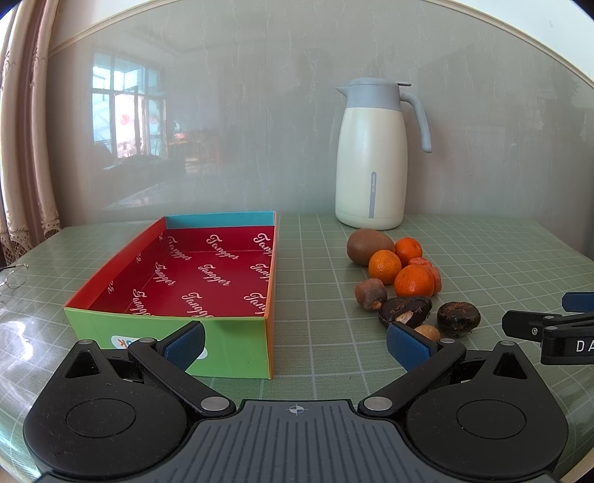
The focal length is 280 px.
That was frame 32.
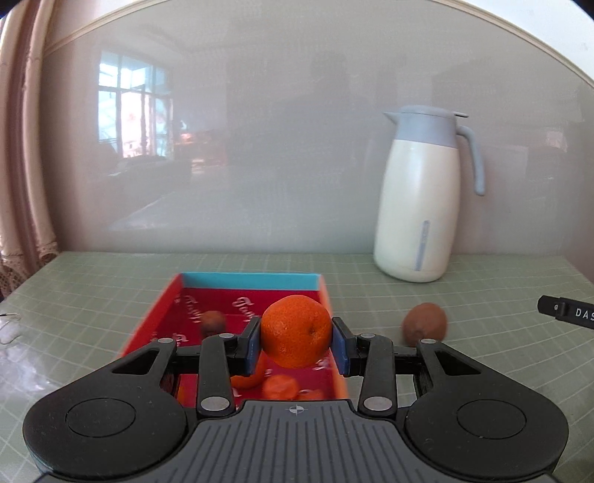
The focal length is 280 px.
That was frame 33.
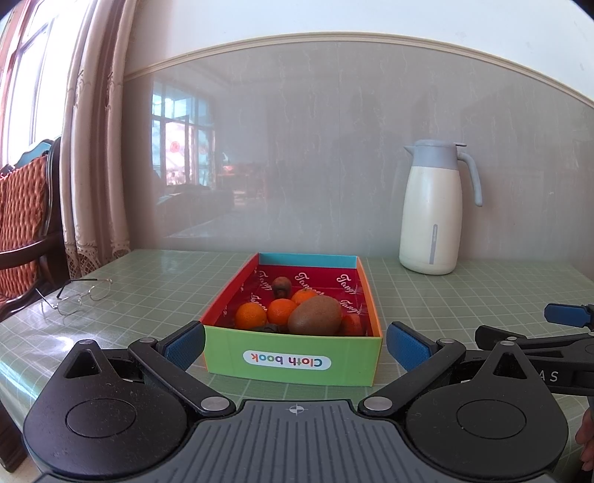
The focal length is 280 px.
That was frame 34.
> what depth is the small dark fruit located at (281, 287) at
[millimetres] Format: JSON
{"estimate_mm": 405}
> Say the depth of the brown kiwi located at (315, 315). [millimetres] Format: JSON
{"estimate_mm": 280}
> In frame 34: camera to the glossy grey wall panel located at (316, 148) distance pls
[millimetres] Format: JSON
{"estimate_mm": 599}
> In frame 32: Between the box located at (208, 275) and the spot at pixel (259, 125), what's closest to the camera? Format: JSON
{"estimate": "box located at (208, 275)"}
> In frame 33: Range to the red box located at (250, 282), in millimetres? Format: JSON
{"estimate_mm": 309}
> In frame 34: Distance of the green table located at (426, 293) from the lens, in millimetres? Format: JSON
{"estimate_mm": 428}
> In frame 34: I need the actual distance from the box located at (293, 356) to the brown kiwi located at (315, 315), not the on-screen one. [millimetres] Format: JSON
{"estimate_mm": 63}
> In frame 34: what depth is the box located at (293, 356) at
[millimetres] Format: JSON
{"estimate_mm": 227}
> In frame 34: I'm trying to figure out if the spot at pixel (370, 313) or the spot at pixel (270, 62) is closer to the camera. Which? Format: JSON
{"estimate": "spot at pixel (370, 313)"}
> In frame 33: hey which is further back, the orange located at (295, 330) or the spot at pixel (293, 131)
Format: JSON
{"estimate": "spot at pixel (293, 131)"}
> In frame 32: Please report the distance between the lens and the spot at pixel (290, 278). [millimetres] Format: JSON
{"estimate_mm": 322}
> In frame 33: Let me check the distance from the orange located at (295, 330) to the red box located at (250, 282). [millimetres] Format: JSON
{"estimate_mm": 197}
